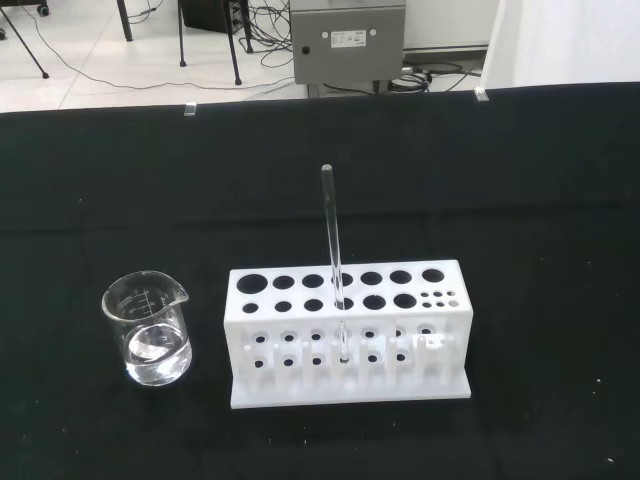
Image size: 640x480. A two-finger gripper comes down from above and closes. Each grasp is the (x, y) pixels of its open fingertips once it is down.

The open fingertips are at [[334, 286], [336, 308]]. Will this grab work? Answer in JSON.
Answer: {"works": false, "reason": "finger_hits_object"}

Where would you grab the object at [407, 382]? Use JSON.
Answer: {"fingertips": [[298, 193], [361, 192]]}

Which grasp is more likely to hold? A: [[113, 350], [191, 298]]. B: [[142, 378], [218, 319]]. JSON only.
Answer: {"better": "A", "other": "misses"}

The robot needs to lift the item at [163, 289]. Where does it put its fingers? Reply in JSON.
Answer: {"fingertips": [[101, 331], [196, 300]]}

